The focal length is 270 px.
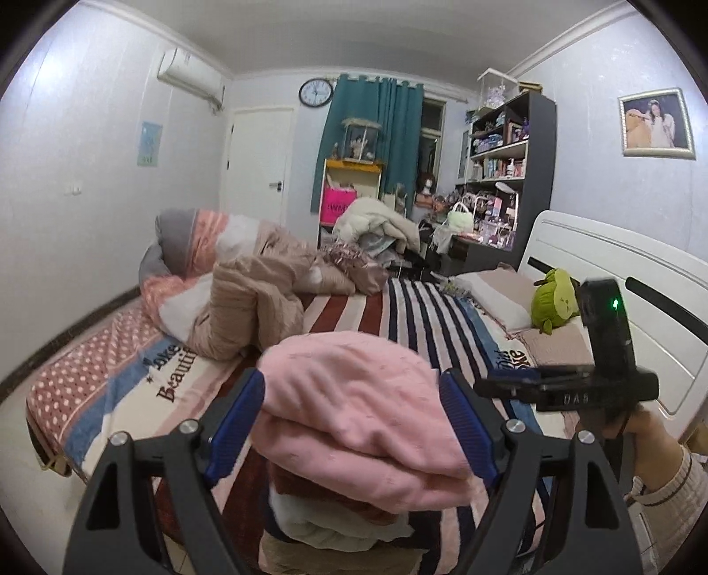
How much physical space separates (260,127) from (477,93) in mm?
2731

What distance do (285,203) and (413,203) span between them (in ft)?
5.01

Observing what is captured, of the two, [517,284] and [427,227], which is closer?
[517,284]

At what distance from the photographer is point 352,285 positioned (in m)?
1.22

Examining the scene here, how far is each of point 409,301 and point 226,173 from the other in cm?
296.8

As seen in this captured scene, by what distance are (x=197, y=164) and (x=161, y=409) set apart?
116.19 inches

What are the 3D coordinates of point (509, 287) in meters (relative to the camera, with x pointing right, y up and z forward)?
(0.860, 0.063, 1.310)

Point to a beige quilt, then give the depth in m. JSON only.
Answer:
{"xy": [252, 301], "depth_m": 0.584}

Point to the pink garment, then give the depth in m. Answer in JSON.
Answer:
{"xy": [354, 412], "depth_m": 0.166}

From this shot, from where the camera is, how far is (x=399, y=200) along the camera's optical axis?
2.85m

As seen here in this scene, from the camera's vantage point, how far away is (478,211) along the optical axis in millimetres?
2230

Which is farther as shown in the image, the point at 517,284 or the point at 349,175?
the point at 349,175

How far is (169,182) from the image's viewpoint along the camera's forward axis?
2039 mm

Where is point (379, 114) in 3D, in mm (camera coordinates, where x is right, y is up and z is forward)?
(304, 2087, 2542)

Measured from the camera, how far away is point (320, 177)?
9.299 ft

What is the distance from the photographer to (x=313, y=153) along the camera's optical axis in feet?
9.31

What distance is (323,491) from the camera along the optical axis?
17.2 centimetres

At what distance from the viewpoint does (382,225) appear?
76.09 inches

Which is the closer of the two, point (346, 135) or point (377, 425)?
point (377, 425)
